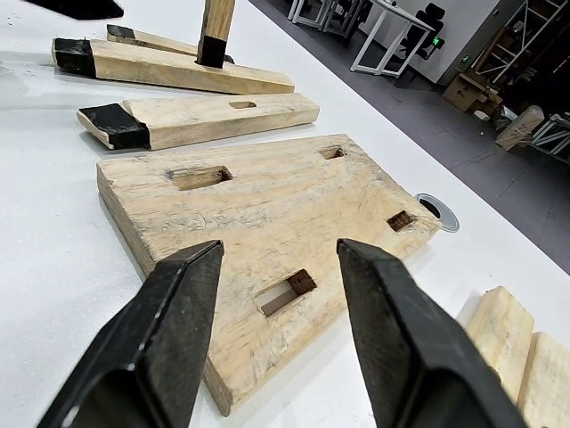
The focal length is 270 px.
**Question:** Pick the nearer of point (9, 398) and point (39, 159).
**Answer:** point (9, 398)

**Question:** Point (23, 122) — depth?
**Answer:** 6.9 in

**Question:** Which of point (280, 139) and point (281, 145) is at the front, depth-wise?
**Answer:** point (281, 145)

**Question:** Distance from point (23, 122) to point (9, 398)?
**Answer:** 6.7 in

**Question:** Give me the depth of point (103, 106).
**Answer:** 7.3 in

